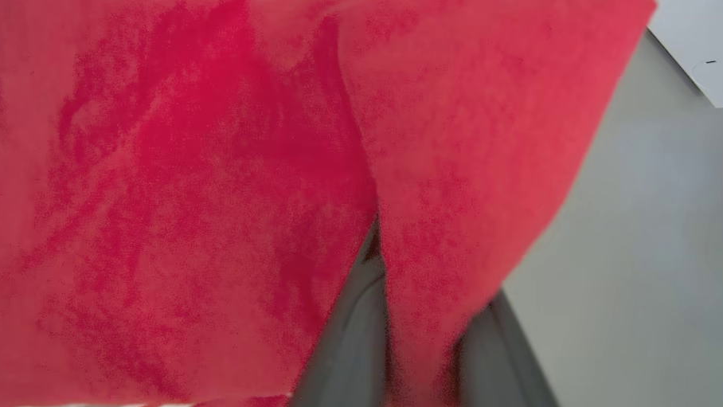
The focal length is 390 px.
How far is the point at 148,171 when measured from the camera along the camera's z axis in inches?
5.39

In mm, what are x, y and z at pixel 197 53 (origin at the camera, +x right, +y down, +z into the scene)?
(-53, -49, 133)

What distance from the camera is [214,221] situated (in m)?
0.139

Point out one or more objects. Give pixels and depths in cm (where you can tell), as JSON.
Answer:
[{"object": "shirt", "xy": [146, 177], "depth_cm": 13.7}, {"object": "floor", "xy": [671, 257]}]

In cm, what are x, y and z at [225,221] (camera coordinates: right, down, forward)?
(-4.5, 0.6, 13.9)

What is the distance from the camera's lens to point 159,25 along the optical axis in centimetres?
13.1

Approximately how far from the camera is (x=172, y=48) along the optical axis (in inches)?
5.20

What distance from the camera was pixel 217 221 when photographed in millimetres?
139

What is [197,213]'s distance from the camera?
0.138m

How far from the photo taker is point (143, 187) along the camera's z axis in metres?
0.137

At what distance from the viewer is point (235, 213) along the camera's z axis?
13.8 centimetres
